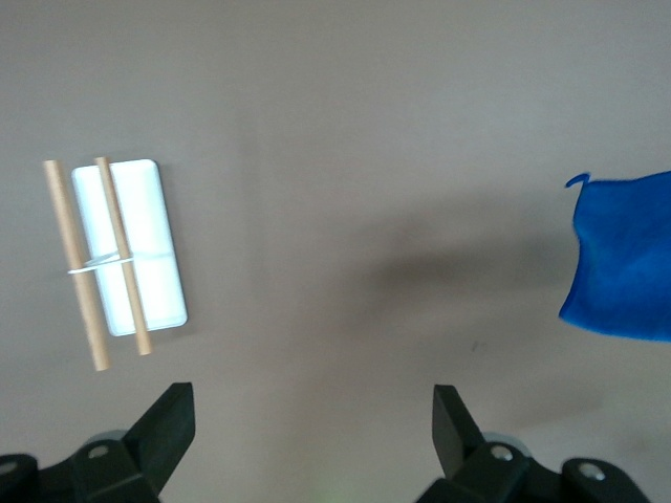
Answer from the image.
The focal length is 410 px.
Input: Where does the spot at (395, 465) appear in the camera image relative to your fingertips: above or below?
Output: The spot at (395, 465) appears below the fingertips in the camera image.
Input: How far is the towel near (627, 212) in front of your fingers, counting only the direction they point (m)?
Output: Roughly 0.224 m.
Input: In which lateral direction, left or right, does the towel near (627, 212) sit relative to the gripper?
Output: It's right for the towel near (627, 212).
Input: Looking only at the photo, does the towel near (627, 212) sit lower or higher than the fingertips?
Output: In the photo, the towel near (627, 212) appears higher than the fingertips.
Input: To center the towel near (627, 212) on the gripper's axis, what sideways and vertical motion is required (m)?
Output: Go 0.282 m right and 0.084 m up.
